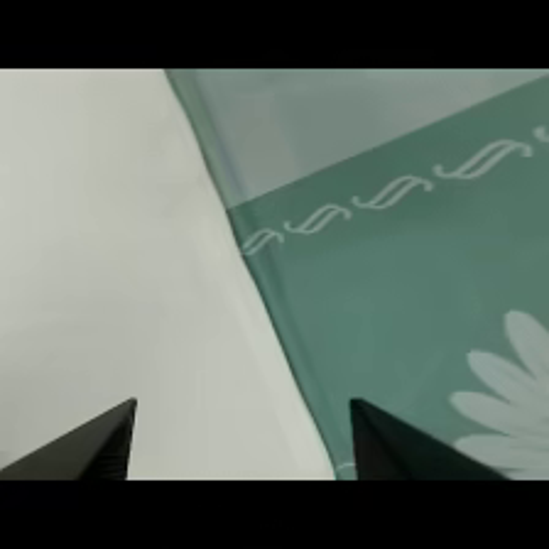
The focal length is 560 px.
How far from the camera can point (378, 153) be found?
0.753ft

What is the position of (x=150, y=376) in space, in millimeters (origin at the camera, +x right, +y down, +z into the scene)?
(-54, 44, 347)

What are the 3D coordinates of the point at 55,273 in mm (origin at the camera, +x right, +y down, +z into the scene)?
(-120, -21, 368)

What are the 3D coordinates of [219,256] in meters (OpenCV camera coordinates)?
(-0.010, -0.025, 0.291)

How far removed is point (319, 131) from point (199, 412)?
0.583ft

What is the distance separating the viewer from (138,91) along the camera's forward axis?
0.933 ft

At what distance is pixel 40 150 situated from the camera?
33.7 centimetres

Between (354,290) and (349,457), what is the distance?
9.0cm

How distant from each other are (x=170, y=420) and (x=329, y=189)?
0.588ft

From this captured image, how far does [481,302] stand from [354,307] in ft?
0.18

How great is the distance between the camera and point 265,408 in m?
0.30

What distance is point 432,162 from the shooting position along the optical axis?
21.9 cm

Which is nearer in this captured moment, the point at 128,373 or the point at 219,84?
the point at 219,84

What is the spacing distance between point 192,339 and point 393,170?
0.15 m

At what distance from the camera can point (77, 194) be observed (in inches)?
13.10

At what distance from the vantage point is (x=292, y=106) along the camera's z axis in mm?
244

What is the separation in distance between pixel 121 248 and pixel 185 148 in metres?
0.08

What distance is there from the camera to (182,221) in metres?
0.30

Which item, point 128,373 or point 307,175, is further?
point 128,373

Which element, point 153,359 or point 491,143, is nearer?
point 491,143

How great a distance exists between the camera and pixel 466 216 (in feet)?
0.72
